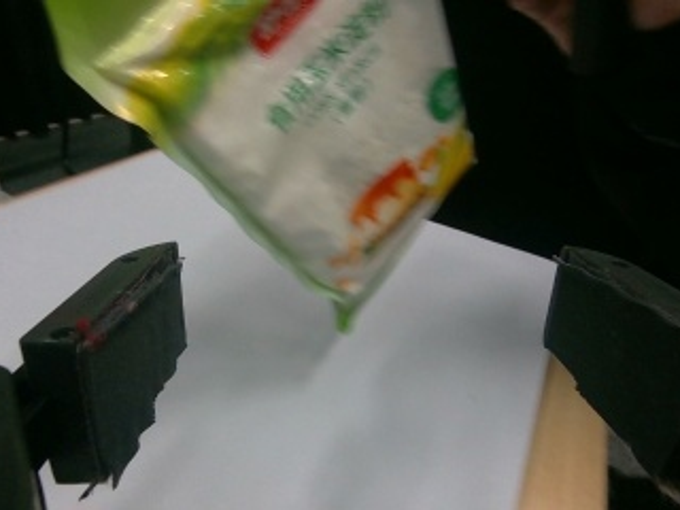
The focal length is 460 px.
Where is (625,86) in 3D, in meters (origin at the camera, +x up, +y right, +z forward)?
(0.095, 0.160, 0.263)

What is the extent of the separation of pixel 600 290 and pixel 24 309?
14.65 inches

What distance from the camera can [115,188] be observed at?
1.635 feet

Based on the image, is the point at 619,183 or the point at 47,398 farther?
the point at 619,183

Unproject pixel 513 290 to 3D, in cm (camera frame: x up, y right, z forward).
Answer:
(-3.3, 16.1, 43.5)

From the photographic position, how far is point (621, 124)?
0.290 meters

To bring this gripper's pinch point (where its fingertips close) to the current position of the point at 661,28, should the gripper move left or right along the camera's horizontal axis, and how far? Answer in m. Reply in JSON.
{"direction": "right", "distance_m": 0.154}

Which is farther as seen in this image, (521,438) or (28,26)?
(28,26)

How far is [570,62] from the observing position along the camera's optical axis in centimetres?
24.6

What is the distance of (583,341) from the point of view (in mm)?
87

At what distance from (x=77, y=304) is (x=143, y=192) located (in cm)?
47.2

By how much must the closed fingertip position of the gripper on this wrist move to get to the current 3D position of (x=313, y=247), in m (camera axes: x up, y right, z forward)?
(0.011, -0.018, 0.097)

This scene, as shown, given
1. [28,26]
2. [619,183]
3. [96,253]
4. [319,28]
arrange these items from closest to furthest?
1. [319,28]
2. [619,183]
3. [96,253]
4. [28,26]

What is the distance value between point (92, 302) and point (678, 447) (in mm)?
90

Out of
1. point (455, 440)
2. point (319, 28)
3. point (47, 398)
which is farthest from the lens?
point (455, 440)

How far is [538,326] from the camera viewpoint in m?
0.396

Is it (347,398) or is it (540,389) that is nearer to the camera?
(347,398)

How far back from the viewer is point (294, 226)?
0.203 m

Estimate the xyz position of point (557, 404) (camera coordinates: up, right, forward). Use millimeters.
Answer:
(-113, 164, 352)

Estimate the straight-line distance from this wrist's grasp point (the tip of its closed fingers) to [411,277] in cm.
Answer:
32.3

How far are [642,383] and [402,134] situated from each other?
0.565 ft

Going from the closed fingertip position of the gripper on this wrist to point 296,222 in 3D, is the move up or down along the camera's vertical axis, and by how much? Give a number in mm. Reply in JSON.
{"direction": "up", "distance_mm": 22}

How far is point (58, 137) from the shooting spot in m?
2.181

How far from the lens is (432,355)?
0.347m

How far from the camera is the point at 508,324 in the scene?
39.2cm

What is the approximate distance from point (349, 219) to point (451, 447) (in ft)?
0.527
